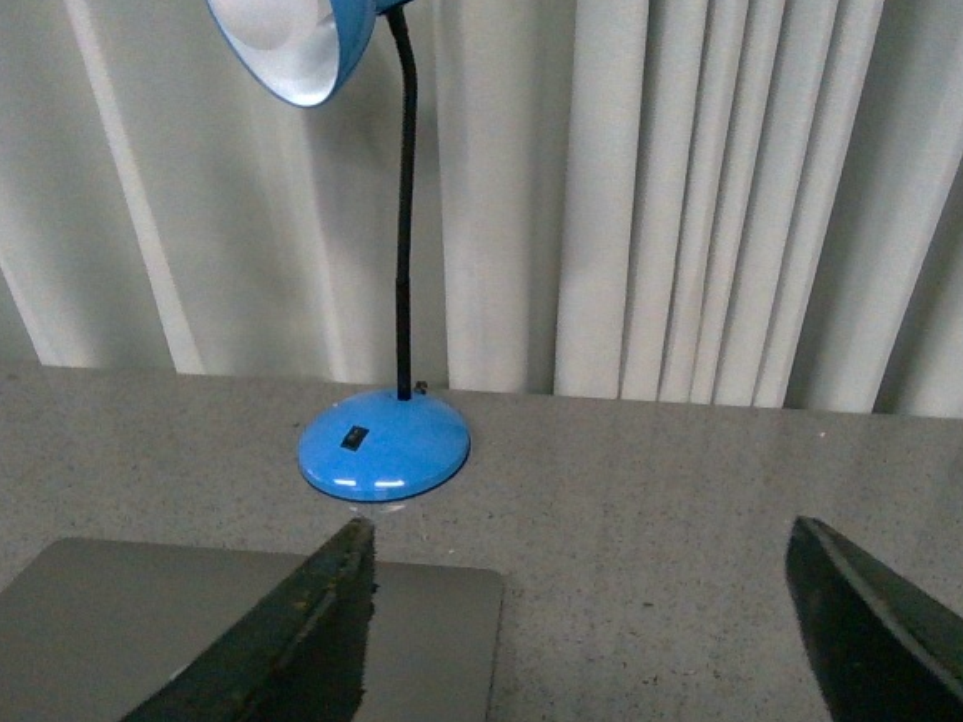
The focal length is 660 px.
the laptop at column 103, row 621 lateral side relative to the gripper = Left
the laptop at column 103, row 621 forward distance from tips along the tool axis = 193 mm
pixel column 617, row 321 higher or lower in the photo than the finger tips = Higher
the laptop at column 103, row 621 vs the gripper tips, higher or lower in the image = Lower
